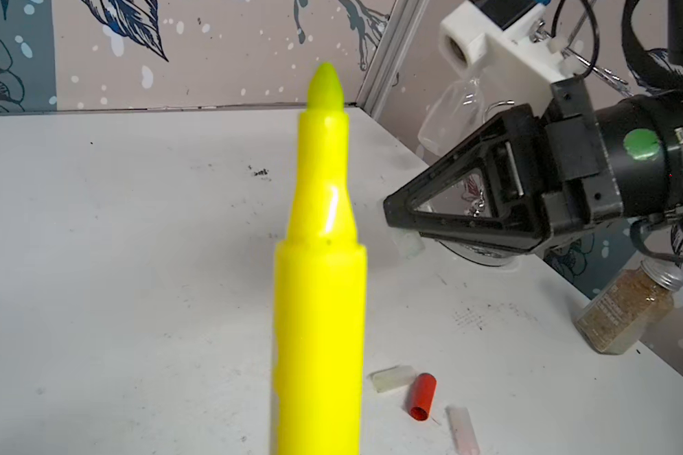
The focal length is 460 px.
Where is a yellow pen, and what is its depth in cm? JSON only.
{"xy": [320, 254], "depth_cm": 6.5}
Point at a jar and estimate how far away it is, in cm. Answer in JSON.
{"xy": [636, 300], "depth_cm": 51.3}
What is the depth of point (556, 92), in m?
0.21
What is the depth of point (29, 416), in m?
0.28
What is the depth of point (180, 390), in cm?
33.0
